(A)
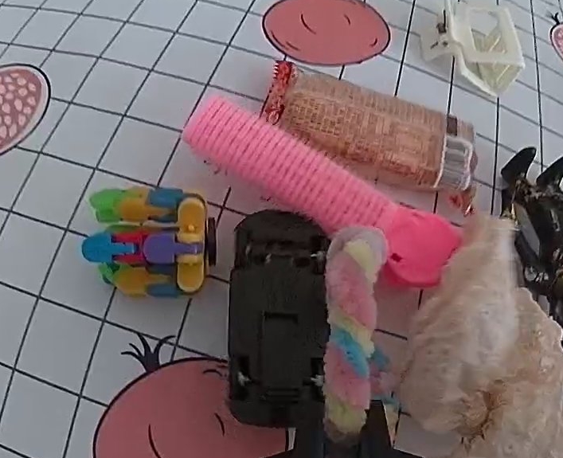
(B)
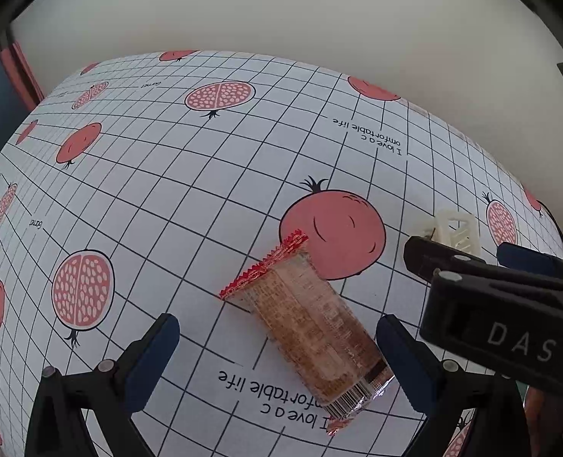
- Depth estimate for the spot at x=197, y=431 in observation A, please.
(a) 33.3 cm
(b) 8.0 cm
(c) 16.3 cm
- c
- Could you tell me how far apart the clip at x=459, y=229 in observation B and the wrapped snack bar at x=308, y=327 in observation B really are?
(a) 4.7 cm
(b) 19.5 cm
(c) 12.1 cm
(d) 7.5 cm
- c
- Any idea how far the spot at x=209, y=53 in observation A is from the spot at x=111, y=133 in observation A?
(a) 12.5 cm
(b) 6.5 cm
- b
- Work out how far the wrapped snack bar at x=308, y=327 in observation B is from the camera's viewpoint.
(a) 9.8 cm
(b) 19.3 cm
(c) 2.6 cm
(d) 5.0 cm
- a
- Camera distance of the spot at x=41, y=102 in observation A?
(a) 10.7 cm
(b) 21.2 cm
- b
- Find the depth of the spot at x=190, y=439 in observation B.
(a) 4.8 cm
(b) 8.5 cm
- b
